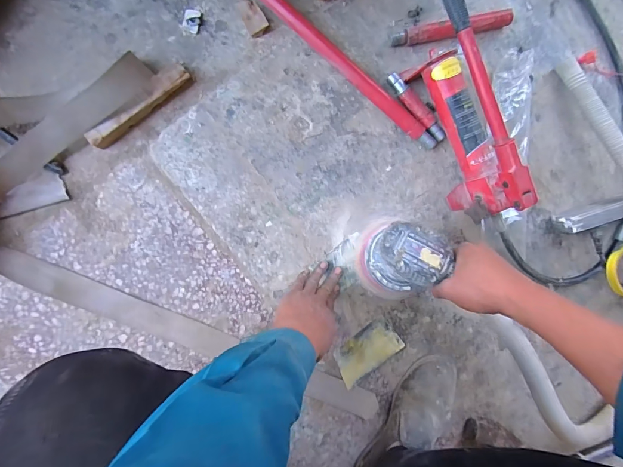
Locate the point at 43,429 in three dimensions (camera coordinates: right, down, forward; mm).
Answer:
(-182, 132, 237)

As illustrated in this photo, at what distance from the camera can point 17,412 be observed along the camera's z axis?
0.804 feet

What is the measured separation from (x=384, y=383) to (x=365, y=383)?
0.121 feet

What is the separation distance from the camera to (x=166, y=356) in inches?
23.00

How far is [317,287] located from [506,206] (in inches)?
13.81

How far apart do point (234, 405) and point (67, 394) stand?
12.4cm

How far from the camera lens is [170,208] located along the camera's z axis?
1.900 ft

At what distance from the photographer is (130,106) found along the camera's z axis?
0.54 m

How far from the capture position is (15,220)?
21.98 inches

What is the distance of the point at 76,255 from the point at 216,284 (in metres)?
0.23

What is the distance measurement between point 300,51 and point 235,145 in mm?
208

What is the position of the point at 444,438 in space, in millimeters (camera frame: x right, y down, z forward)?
(256, 389, 654)

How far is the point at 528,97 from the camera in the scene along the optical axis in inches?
24.97

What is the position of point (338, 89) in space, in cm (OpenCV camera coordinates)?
(5.0, -26.6, 60.3)

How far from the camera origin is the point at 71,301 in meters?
0.56

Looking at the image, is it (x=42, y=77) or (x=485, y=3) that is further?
(x=485, y=3)

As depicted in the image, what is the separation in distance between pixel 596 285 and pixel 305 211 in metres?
0.62

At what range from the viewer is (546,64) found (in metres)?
0.65

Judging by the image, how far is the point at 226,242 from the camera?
0.59 metres

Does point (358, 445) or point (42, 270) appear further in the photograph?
point (358, 445)

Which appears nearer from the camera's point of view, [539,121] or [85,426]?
[85,426]

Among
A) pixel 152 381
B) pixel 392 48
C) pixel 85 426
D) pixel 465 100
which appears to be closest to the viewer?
pixel 85 426

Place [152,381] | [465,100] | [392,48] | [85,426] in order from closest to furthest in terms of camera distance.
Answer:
[85,426], [152,381], [465,100], [392,48]
